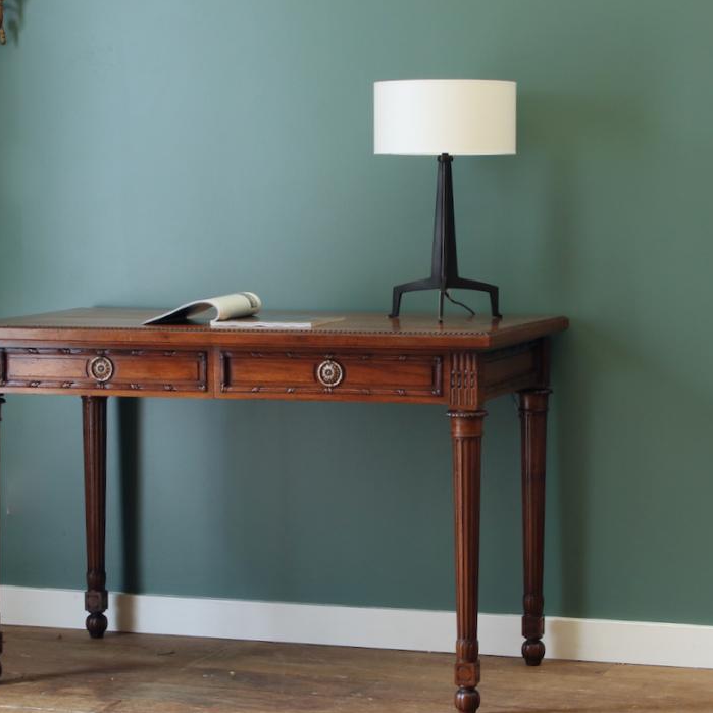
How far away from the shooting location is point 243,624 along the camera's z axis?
172 inches

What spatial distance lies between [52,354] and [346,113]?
1039 mm

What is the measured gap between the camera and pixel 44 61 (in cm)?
445

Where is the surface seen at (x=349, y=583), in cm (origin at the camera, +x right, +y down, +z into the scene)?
(-2, 60, 431)

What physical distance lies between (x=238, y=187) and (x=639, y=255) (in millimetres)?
1062

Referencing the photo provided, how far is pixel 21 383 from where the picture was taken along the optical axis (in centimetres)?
380

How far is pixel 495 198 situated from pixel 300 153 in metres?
0.53

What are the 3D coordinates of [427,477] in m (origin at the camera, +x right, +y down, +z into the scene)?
(0.19, 0.32, 4.24)

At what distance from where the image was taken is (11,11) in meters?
4.46

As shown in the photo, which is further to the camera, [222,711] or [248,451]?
[248,451]

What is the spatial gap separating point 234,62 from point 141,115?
0.30 m

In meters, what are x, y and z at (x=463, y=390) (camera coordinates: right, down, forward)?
(0.23, 0.07, 3.51)

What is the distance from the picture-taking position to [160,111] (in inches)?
172

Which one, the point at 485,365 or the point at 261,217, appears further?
the point at 261,217

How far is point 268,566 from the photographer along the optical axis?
436 centimetres

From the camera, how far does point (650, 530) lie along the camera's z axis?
4.10 meters

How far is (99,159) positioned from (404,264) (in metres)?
0.90

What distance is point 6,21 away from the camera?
14.7 ft

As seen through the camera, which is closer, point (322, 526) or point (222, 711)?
point (222, 711)

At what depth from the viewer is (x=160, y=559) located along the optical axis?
443 centimetres

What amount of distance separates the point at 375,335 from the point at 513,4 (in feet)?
3.56
